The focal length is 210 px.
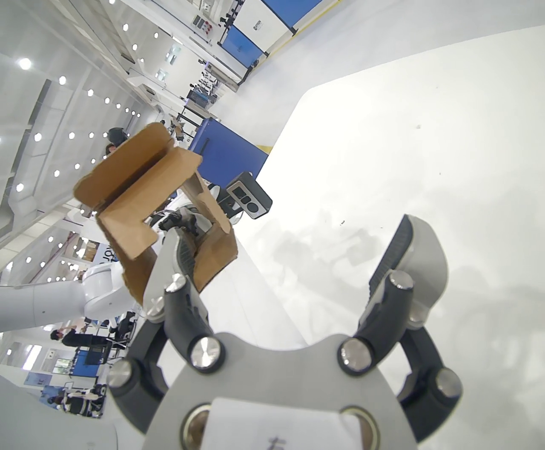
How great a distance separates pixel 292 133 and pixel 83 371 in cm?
621.3

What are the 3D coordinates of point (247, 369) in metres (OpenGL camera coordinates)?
(-0.009, -0.041, -0.052)

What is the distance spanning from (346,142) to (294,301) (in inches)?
14.09

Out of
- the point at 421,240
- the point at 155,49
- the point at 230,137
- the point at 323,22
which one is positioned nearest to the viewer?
the point at 421,240

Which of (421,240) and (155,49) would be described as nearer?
(421,240)

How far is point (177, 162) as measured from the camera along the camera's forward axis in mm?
153

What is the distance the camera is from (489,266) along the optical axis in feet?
0.689

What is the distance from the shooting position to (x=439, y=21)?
1.238 m

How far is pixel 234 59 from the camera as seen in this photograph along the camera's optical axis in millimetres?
4922

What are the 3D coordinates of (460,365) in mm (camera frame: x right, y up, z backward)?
(182, -156, -193)

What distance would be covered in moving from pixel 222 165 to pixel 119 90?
5903 millimetres

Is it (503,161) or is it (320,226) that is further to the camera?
(320,226)

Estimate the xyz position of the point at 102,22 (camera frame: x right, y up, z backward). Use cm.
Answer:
(-387.4, 411.5, -388.9)

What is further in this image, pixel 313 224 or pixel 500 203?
pixel 313 224

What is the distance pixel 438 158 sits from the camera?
29.9 centimetres

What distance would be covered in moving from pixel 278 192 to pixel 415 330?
54.2 centimetres

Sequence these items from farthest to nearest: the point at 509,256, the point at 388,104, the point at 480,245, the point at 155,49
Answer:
the point at 155,49 → the point at 388,104 → the point at 480,245 → the point at 509,256

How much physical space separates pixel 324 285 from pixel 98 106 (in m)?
7.143

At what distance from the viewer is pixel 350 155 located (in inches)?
17.37

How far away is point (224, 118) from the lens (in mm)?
5201

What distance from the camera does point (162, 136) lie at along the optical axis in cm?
15.5

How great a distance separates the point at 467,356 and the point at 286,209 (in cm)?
41.2

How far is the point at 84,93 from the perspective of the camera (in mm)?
4602
